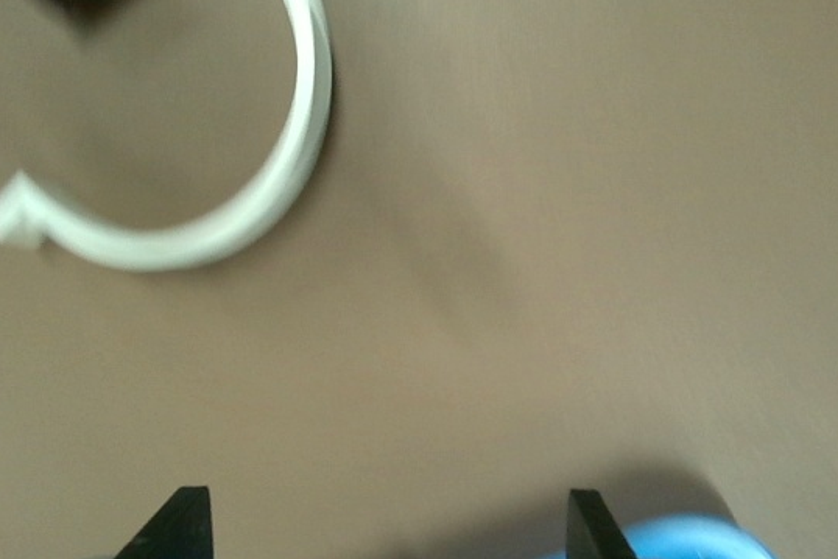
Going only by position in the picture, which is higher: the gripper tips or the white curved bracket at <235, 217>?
The white curved bracket at <235, 217>.

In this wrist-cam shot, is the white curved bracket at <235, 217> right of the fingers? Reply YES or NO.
NO.

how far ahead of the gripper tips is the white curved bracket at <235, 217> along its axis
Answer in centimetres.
9.3

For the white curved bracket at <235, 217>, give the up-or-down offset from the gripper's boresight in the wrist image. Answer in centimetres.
up by 8.6

